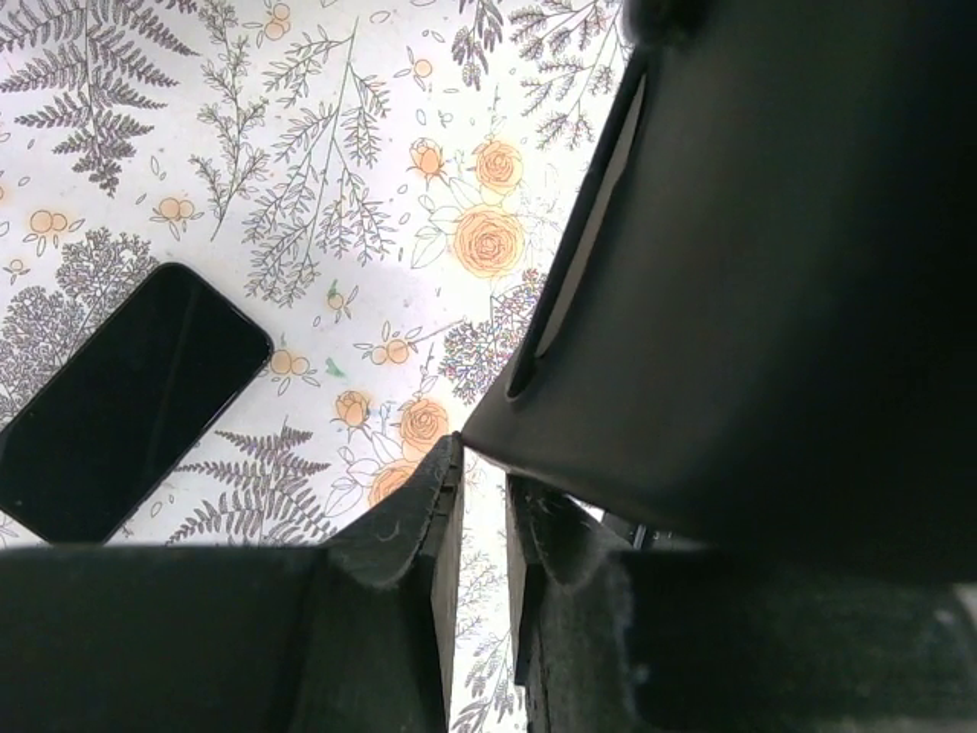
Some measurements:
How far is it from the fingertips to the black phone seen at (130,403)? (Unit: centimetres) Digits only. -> 23.0
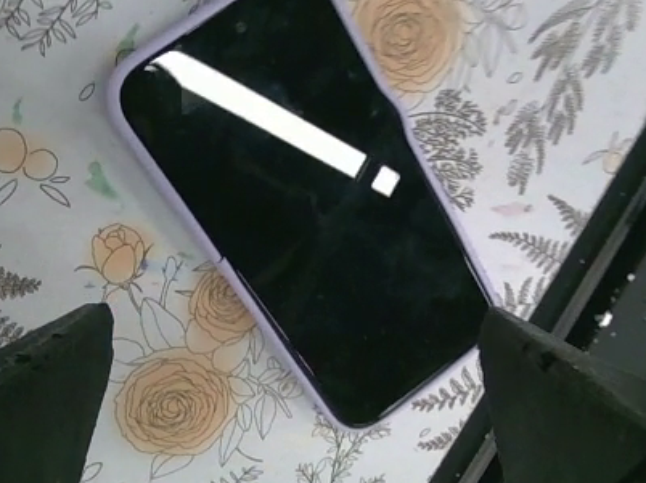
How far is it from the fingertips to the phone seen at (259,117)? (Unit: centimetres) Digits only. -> 6.6
